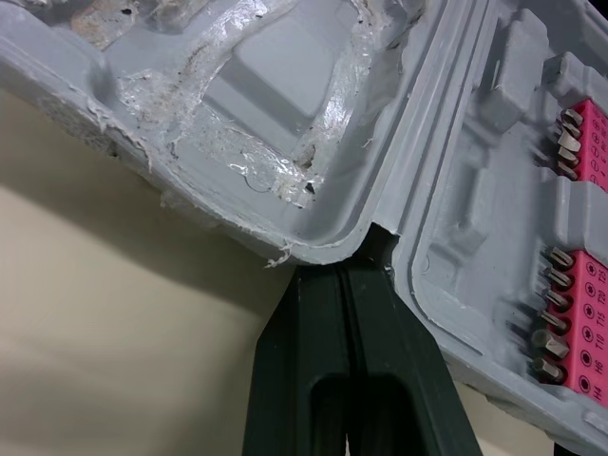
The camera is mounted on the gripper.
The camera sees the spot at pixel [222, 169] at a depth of nine centimetres.
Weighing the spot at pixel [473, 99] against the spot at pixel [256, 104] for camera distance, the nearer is the spot at pixel [256, 104].
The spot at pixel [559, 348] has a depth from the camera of eleven centimetres.
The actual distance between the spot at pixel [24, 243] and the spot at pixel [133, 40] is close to five centimetres.
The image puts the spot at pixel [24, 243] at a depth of eight centimetres.
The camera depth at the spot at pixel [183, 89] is nine centimetres.
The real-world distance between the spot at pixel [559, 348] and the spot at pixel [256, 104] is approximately twelve centimetres.
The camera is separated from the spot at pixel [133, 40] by nine centimetres.
